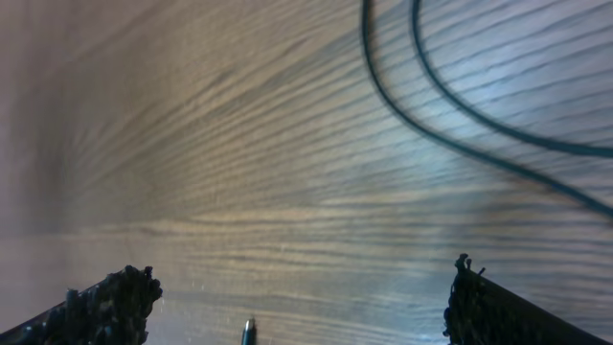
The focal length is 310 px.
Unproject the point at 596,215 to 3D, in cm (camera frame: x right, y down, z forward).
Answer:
(14.7, 2.2, 15.5)

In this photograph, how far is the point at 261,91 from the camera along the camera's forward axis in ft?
0.815

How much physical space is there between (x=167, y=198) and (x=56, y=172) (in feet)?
0.740

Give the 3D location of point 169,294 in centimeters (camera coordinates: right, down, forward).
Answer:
(-13.8, 12.7, 31.6)

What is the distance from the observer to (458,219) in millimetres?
185

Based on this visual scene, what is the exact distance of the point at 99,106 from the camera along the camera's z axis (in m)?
0.359

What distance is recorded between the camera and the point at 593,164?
0.154 m

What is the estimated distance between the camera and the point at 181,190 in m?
0.298

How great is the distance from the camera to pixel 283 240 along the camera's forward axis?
24.6 cm

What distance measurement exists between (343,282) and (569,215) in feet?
0.455

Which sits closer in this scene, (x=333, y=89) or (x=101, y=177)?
(x=333, y=89)

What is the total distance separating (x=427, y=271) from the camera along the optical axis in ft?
0.641

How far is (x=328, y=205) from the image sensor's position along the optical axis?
226 mm

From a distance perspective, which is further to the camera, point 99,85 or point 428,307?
point 99,85

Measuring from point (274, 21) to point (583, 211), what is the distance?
229 mm

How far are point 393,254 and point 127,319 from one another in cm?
16.3

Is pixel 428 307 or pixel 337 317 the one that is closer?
pixel 428 307
